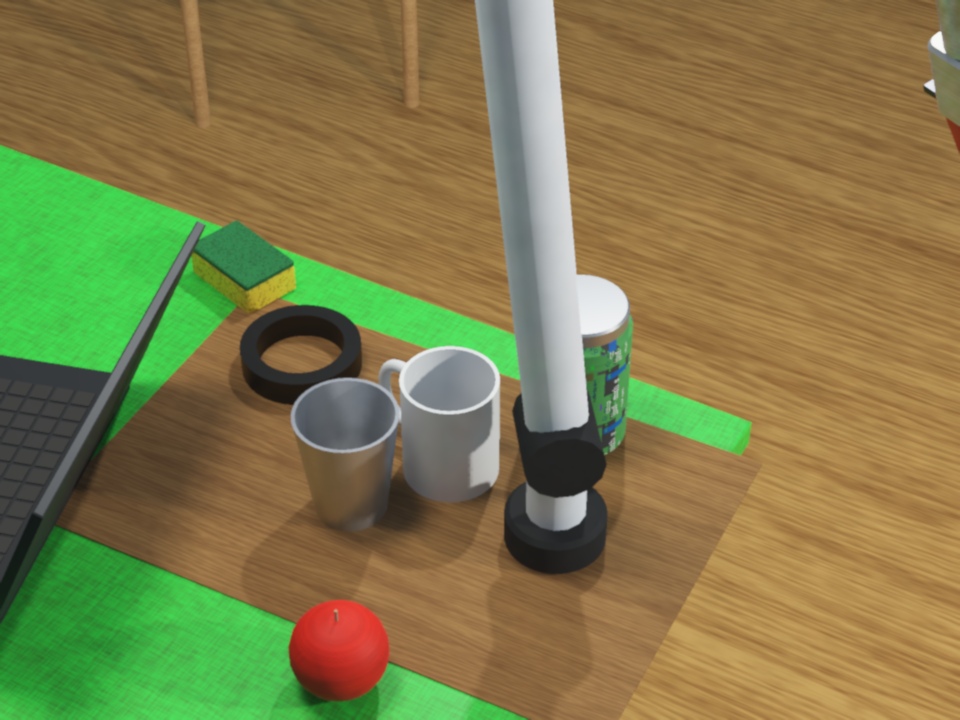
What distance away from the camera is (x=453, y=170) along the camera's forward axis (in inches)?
127.51

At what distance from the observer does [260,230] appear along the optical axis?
3112mm

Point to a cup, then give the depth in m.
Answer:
(351, 474), 1.419 m

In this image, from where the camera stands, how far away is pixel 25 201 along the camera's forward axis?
1.80 m

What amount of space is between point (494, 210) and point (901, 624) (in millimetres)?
1058

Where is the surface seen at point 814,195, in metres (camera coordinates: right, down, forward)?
(0.575, -0.283, 3.184)

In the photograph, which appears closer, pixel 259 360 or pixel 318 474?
pixel 318 474

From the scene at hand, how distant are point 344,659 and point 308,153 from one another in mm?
2063

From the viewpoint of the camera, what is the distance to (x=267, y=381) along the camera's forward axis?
1.57 metres

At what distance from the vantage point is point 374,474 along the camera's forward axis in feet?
4.69

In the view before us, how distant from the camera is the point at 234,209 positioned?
3155 millimetres

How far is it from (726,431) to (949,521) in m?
1.16

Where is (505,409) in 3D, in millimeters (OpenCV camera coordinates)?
(22, 42, 1579)

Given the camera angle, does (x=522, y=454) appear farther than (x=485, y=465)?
No

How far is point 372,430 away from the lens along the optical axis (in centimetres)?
147.9

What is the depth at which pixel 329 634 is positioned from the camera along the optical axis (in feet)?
4.30

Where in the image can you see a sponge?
(243, 266)

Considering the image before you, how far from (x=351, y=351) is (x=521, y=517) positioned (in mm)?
252

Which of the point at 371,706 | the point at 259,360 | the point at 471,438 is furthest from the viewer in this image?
the point at 259,360
